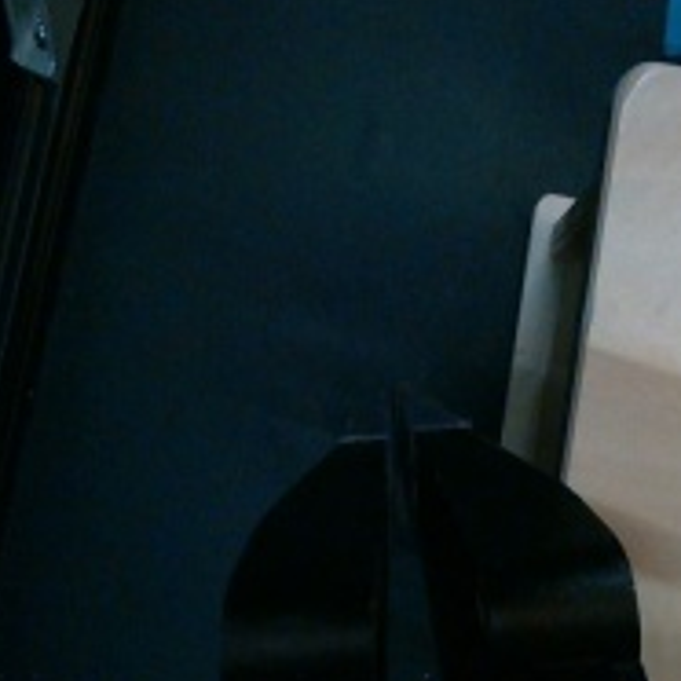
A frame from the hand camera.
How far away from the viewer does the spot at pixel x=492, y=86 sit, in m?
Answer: 0.237
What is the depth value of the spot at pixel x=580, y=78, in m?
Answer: 0.228
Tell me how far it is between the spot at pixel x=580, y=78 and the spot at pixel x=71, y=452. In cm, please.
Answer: 25.4
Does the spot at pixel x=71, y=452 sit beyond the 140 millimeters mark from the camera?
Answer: yes
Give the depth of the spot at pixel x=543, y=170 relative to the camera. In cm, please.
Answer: 23.0
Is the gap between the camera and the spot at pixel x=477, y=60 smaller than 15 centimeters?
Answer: no
